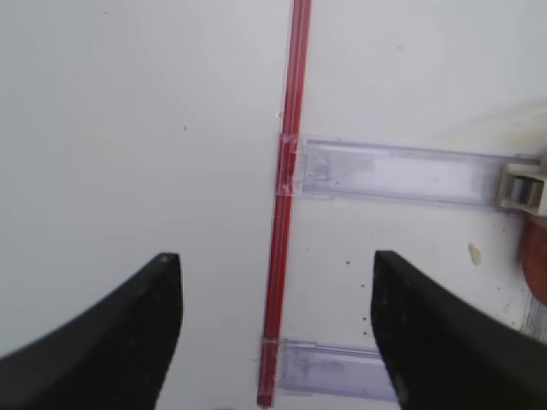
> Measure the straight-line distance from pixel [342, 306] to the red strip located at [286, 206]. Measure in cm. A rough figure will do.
8 cm.
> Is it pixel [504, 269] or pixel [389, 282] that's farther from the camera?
Pixel [504, 269].
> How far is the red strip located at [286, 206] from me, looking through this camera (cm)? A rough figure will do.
27 cm.
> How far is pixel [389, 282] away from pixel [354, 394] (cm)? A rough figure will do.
22 cm.
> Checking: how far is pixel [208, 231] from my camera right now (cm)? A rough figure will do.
27 cm.
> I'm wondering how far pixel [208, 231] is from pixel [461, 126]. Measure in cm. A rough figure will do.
17 cm.
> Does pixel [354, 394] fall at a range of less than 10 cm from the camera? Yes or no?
No.
